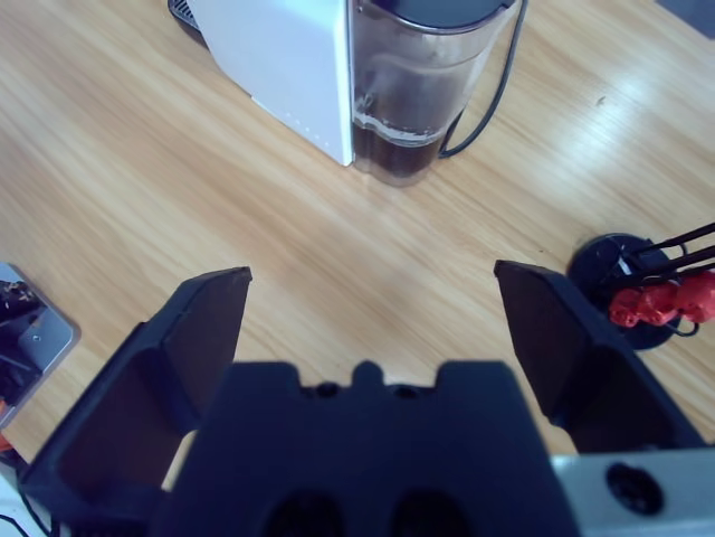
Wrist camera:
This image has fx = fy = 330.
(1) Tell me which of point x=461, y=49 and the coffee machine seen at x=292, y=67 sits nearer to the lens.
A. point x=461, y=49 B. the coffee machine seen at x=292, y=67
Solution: A
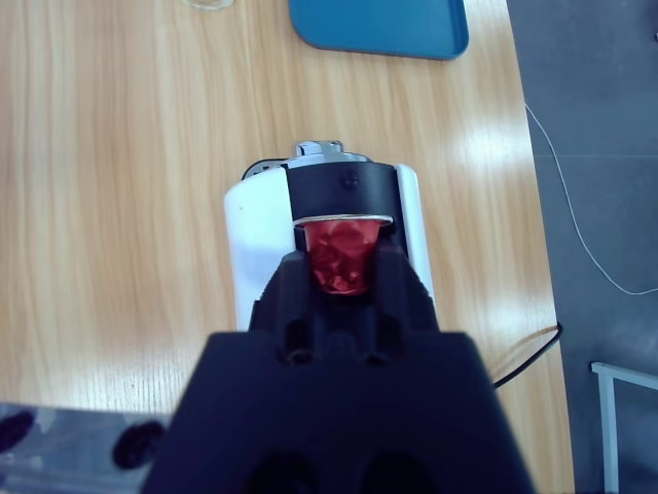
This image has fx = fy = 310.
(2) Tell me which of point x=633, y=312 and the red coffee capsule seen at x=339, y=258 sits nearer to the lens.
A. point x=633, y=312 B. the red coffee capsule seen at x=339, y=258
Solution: B
